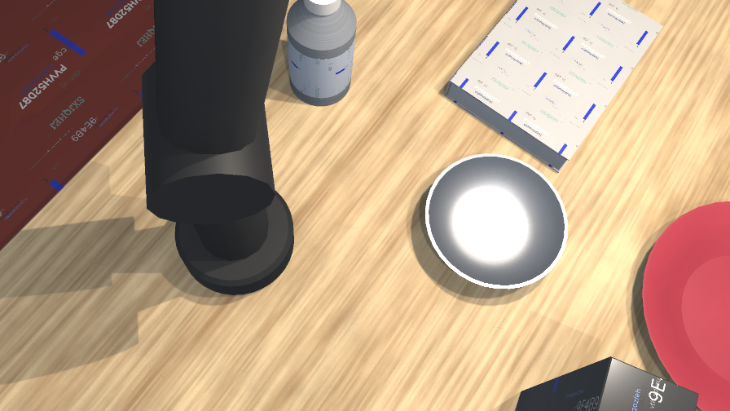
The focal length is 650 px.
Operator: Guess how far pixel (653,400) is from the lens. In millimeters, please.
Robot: 365
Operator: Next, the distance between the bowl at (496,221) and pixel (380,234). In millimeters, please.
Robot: 105
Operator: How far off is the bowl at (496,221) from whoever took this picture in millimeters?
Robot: 585
